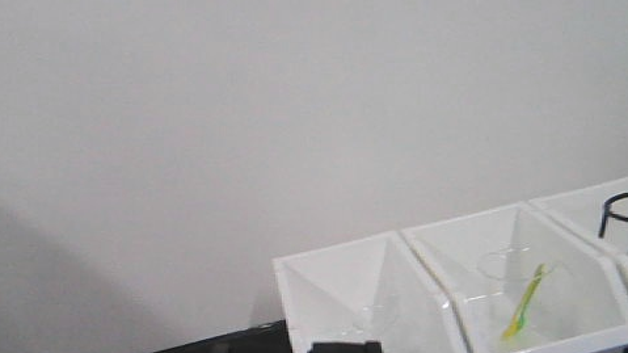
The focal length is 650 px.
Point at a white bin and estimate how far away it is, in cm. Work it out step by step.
Pixel: (582, 318)
Edge pixels: (463, 326), (602, 257)
Size in the image = √((602 − 463)² + (326 − 257)²) = 155 px
Actual size ≈ 15.0 cm
Distance from the camera = focal length × actual size / size in the image = 650 × 15.0 / 155 = 62.9 cm
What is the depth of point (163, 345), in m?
0.854
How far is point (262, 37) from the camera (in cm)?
73.3
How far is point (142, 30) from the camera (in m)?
0.718
